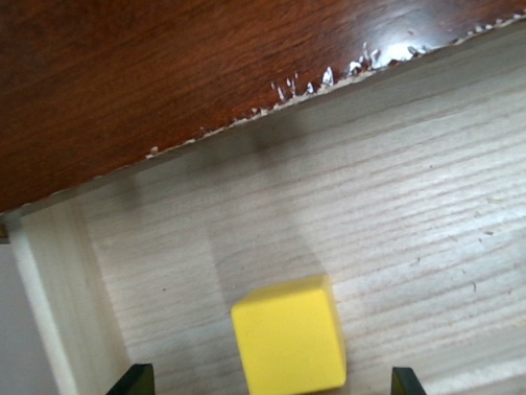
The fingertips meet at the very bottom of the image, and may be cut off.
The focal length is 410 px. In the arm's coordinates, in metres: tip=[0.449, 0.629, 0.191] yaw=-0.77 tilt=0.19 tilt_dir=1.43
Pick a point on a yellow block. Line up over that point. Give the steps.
Yellow block: pixel (285, 322)
Where the gripper would land: (287, 355)
Error right in the image ≈ -0.001 m
Error up in the image ≈ 0.016 m
Image right, in the arm's axes = (cos(yaw), sin(yaw)) = (cos(-0.77), sin(-0.77)) = (0.718, -0.696)
Image up, in the arm's axes = (-sin(yaw), cos(yaw)) = (0.696, 0.718)
Move = error right × image right + error up × image up = -0.001 × (0.718, -0.696) + 0.016 × (0.696, 0.718) = (0.010, 0.012) m
Target = tip + move = (0.449, 0.629) + (0.010, 0.012) = (0.459, 0.641) m
Length of the move = √(0.010² + 0.012²) = 0.016 m
Already lined up (within 0.02 m)? 0.016 < 0.02, so yes
